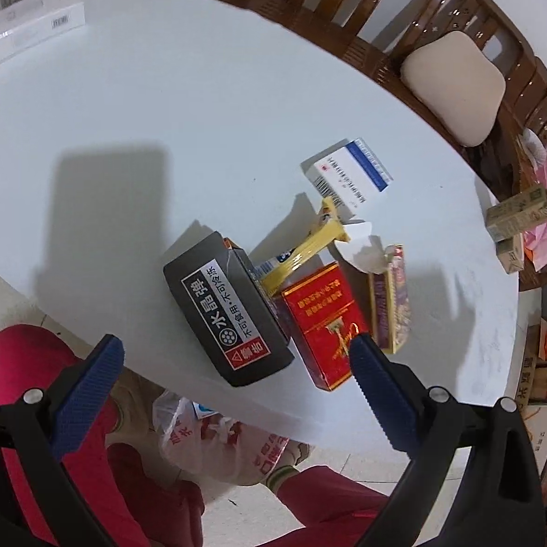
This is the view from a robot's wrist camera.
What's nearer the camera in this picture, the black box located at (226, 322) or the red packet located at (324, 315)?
The black box

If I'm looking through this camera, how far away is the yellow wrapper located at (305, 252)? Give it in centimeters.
19.4 cm

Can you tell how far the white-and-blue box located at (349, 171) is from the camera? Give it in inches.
9.9 in

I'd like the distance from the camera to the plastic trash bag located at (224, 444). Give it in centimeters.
55.9 cm

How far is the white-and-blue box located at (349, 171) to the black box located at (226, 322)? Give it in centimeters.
18.5 cm

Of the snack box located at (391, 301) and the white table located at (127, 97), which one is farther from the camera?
The white table

